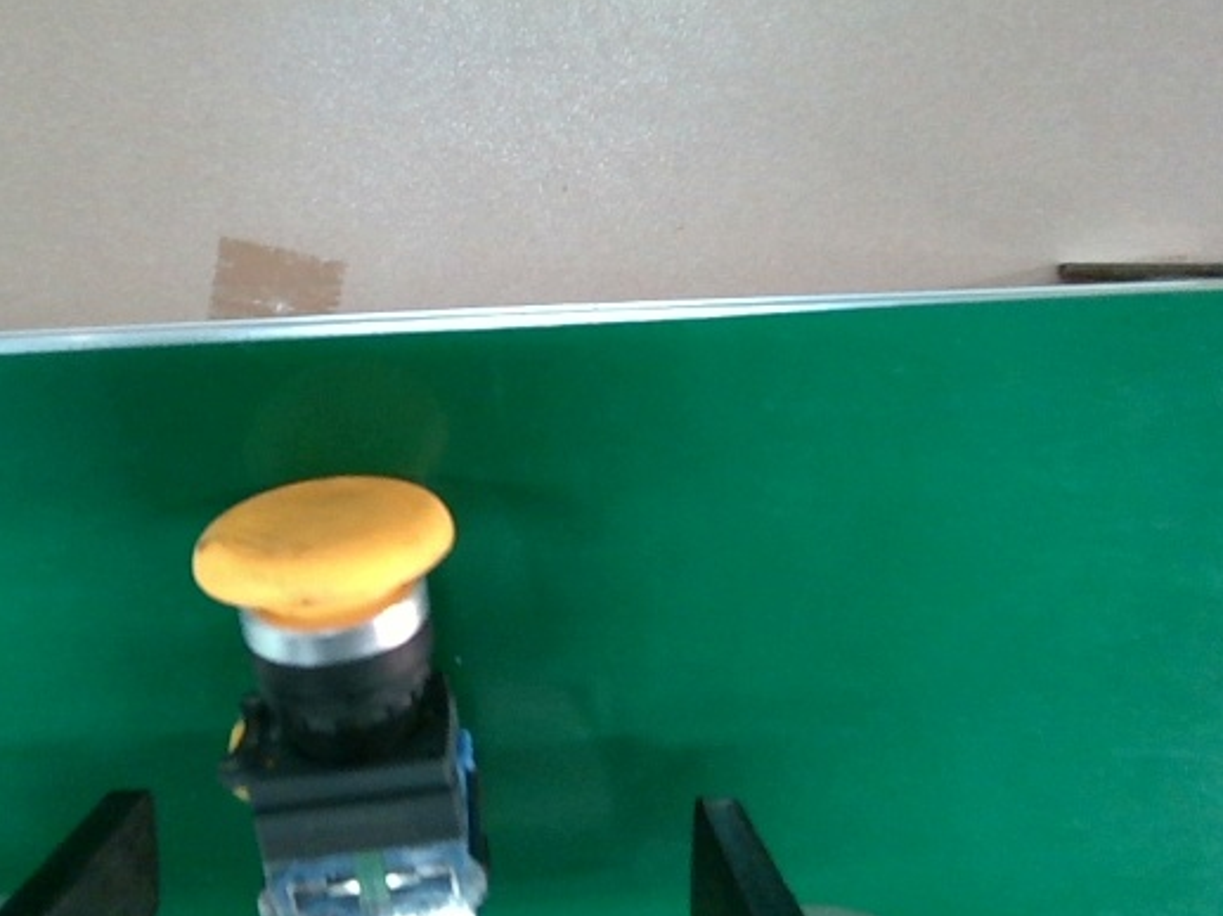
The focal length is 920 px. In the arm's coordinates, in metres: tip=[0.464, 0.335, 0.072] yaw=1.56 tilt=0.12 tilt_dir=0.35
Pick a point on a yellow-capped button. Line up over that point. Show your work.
Yellow-capped button: at (341, 708)
Where the gripper would land: (433, 820)
Error right in the picture: about -0.013 m
Error up in the picture: about 0.030 m
Picture right, in the arm's axes = (cos(yaw), sin(yaw)) = (cos(1.56), sin(1.56)) = (0.011, 1.000)
Picture up, in the arm's axes = (-sin(yaw), cos(yaw)) = (-1.000, 0.011)
Move = error right * picture right + error up * picture up = -0.013 * (0.011, 1.000) + 0.030 * (-1.000, 0.011) = (-0.030, -0.013) m
New position = tip + move = (0.464, 0.335) + (-0.030, -0.013) = (0.434, 0.322) m
Distance to move = sqrt((-0.030)^2 + (-0.013)^2) = 0.033 m
Lined up before the move (within 0.02 m)? 0.033 >= 0.02, so no
